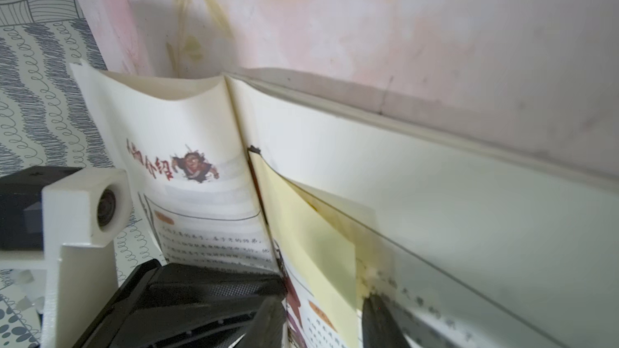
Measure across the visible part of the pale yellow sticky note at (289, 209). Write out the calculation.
Real size ≈ 7.9 cm
Edge pixels: (250, 153), (356, 303)
Apparent size = √((356 − 250)² + (303 − 153)²) = 184 px
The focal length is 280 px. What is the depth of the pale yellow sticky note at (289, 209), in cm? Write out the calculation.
Distance from the camera = focal length × real size / apparent size = 280 × 7.9 / 184 = 12.0 cm
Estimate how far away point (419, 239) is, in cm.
7.9
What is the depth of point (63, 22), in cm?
44.0
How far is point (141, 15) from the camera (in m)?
0.198
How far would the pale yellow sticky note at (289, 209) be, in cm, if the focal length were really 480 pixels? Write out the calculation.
Distance from the camera = focal length × real size / apparent size = 480 × 7.9 / 184 = 20.6 cm
